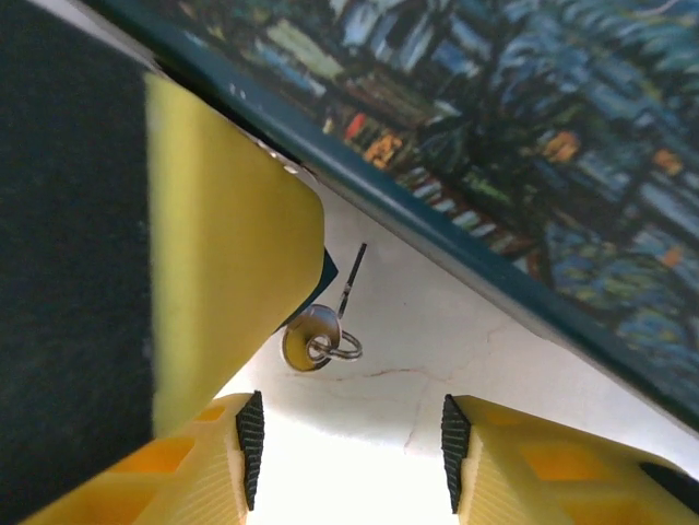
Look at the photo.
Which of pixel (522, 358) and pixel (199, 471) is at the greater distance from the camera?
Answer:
pixel (522, 358)
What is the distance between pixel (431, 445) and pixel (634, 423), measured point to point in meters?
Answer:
0.056 metres
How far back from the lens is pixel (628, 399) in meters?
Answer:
0.117 metres
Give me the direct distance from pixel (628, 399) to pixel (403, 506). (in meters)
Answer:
0.069 metres
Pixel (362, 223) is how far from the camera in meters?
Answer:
0.119 metres
